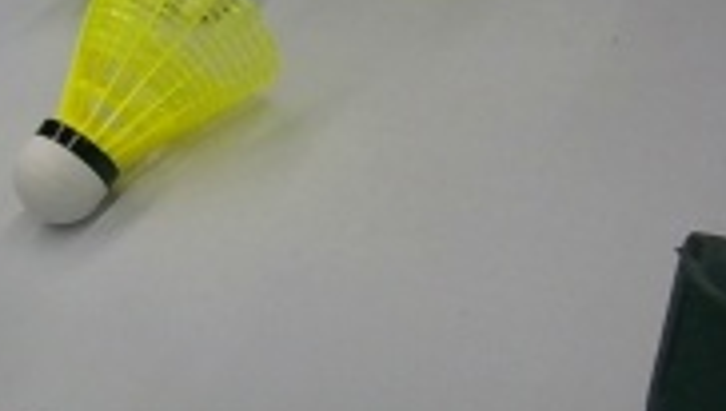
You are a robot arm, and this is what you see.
<question>what is distance of pixel [213, 29] to the camera
I need it in mm.</question>
<answer>approximately 252 mm</answer>
<question>Please tell me the depth of pixel [476, 273] as seen from the camera. I need it in mm.</question>
<answer>approximately 210 mm</answer>
<question>How far from pixel [476, 273] is pixel [556, 273]? I need it in mm.</question>
<answer>approximately 17 mm</answer>
<question>how much further is pixel [704, 17] than pixel [420, 357] from the cam
I need it in mm.</question>
<answer>approximately 90 mm</answer>
<question>how far away is pixel [221, 341] from the camera in this shot
I need it in mm.</question>
<answer>approximately 203 mm</answer>
<question>How far is pixel [556, 273] from where the picture was taken? I need it in mm.</question>
<answer>approximately 207 mm</answer>
<question>Would you say pixel [93, 369] sits under 100 mm away from the camera? Return a boolean.</question>
<answer>false</answer>
